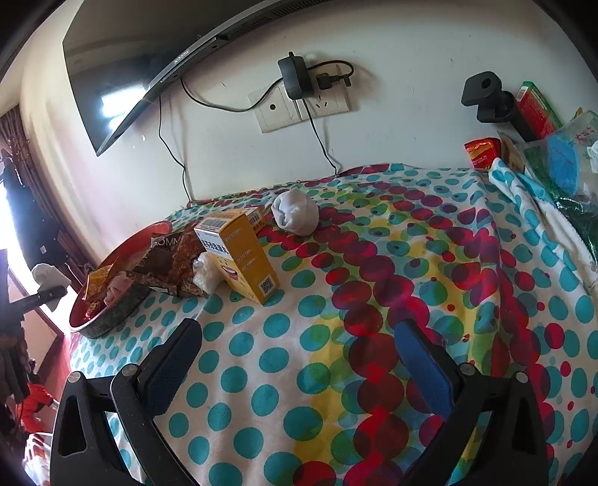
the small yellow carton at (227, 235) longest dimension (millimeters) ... 91
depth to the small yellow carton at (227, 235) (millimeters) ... 174
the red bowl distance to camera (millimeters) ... 493
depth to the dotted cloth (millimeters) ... 139
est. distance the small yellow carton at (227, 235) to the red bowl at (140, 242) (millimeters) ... 476
